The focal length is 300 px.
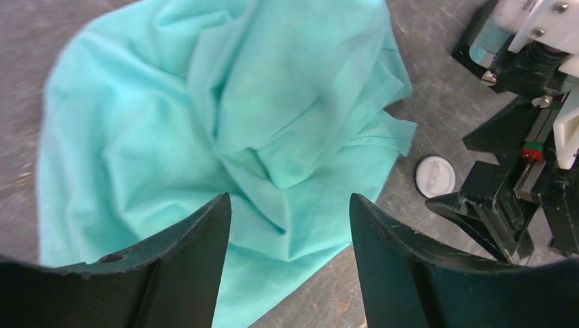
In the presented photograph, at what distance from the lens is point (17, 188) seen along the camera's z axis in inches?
8.42

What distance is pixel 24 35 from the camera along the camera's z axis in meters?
0.222

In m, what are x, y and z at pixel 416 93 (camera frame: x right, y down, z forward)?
(0.118, -0.069, 0.286)

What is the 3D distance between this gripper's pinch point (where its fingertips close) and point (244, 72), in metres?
0.080

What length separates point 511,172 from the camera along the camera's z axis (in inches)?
5.25

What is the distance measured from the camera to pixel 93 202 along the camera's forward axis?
195 millimetres

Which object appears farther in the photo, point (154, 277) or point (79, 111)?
point (79, 111)

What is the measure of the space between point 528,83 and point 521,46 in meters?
0.015

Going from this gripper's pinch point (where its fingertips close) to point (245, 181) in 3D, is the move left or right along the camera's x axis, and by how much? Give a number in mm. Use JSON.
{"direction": "left", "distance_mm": 34}

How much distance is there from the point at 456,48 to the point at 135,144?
313 mm

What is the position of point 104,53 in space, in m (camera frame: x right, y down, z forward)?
(-0.141, -0.082, 0.216)

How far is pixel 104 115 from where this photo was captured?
0.727 feet

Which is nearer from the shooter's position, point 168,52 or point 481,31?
point 481,31

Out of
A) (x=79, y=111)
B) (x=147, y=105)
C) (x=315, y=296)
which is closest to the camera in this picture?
(x=79, y=111)

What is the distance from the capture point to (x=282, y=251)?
0.218m

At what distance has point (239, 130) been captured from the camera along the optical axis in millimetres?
191

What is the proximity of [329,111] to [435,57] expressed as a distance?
0.157 m

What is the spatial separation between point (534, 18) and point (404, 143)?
163 mm

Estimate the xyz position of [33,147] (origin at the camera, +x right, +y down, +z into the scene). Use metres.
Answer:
(-0.194, -0.013, 0.218)

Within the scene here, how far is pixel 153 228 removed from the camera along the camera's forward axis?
20.4 cm

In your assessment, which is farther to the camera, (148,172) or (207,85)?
(148,172)

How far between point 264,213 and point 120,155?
0.371 feet

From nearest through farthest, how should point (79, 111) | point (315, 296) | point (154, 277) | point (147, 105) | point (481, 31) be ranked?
point (154, 277)
point (481, 31)
point (79, 111)
point (147, 105)
point (315, 296)

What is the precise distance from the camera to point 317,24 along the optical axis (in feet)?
0.496

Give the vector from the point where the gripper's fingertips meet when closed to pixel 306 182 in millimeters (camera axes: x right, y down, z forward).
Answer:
(13, -3, 101)

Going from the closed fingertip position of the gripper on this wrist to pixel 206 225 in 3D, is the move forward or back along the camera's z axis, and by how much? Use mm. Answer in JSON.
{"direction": "back", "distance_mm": 43}

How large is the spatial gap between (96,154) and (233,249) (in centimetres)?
12.0
